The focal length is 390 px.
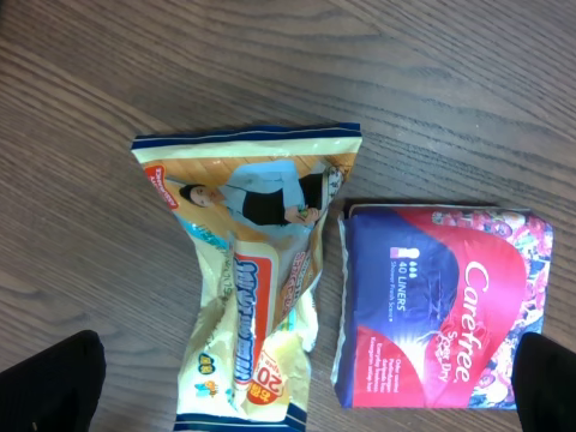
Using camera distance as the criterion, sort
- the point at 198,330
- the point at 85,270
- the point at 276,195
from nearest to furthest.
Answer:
1. the point at 276,195
2. the point at 198,330
3. the point at 85,270

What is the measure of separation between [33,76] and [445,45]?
0.29m

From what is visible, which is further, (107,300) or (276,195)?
(107,300)

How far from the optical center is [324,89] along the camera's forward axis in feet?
0.88

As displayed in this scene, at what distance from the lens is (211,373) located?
0.870ft

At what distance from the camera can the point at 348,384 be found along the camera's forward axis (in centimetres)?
24.6

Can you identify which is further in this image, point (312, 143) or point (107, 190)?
point (107, 190)

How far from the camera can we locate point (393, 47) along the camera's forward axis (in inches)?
10.19

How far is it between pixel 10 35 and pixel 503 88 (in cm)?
34.2

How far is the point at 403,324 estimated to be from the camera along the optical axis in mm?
232

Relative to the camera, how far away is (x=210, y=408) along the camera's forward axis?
0.28 metres

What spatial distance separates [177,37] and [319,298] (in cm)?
21.1

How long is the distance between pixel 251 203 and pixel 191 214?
0.129ft

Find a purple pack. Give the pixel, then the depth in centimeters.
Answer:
(444,305), 22.8 centimeters

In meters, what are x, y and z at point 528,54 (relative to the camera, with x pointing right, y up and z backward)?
(0.161, 0.108, -0.253)

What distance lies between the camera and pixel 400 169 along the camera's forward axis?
0.27 metres

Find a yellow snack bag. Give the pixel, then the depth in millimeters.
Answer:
(253, 276), 211 millimeters

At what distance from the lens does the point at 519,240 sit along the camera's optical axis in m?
0.22

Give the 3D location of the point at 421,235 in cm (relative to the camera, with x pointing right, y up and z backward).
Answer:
(7.8, -1.2, -22.5)
